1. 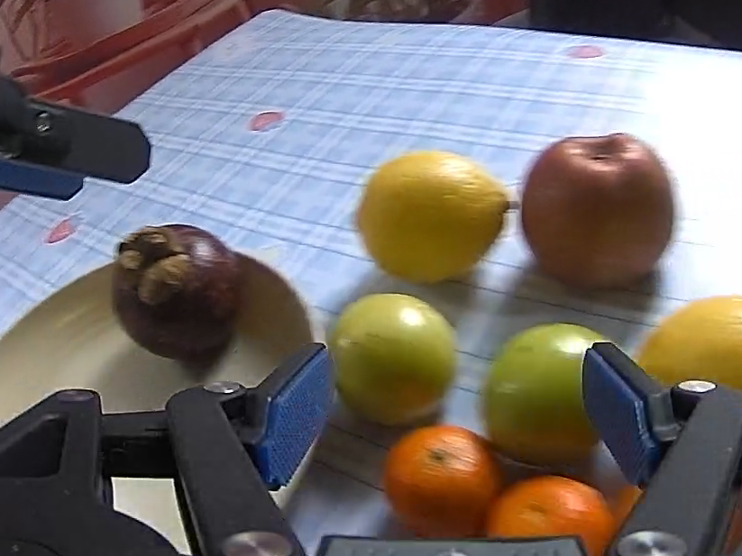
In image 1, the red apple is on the right.
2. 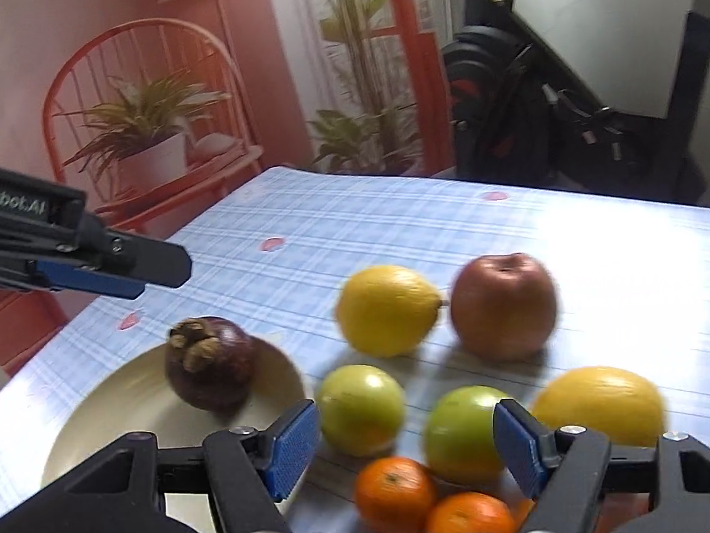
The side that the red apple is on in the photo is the right.
